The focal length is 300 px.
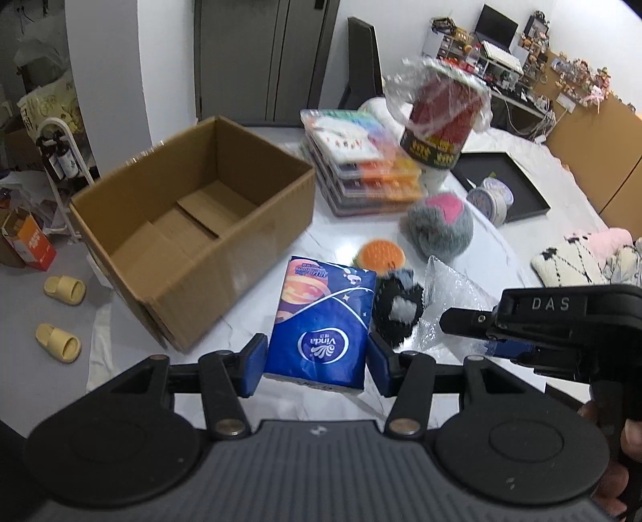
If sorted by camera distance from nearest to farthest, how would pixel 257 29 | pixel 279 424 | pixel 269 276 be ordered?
pixel 279 424 → pixel 269 276 → pixel 257 29

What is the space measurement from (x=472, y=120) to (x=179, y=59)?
4.306 ft

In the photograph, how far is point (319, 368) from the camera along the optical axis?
0.13 metres

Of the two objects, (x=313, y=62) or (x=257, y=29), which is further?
(x=313, y=62)

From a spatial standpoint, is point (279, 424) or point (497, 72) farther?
point (497, 72)

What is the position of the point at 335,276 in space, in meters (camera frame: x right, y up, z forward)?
(0.010, -0.004, 0.160)

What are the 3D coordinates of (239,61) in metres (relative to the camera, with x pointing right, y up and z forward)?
(-0.456, 1.217, 1.406)

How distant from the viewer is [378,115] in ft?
3.86

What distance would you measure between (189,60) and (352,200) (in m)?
1.53

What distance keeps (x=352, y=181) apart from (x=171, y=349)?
28.6 cm

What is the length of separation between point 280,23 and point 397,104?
1.47 meters

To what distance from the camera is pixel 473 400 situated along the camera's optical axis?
0.07 metres

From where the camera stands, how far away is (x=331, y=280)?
6.23 inches

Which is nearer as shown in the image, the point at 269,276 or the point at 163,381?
the point at 163,381

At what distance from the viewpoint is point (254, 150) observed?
31.2 centimetres

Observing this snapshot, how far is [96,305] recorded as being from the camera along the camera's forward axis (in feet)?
3.00

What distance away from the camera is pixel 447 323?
181 millimetres

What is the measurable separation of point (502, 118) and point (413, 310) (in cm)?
221.0

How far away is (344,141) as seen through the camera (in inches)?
14.94

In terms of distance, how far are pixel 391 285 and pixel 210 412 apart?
24.4 centimetres

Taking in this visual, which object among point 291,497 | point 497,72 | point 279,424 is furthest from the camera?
point 497,72

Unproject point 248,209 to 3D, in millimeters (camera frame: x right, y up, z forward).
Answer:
(-86, 74, 361)

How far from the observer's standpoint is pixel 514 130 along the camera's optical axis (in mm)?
1677
